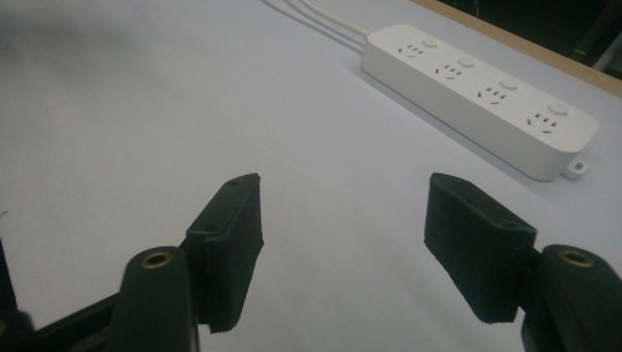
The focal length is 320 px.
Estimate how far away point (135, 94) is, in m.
0.267
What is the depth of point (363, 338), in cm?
15.7
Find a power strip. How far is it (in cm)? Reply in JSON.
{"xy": [527, 126], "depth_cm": 23.1}
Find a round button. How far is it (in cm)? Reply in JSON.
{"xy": [556, 107], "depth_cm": 24.7}
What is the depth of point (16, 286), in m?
0.156
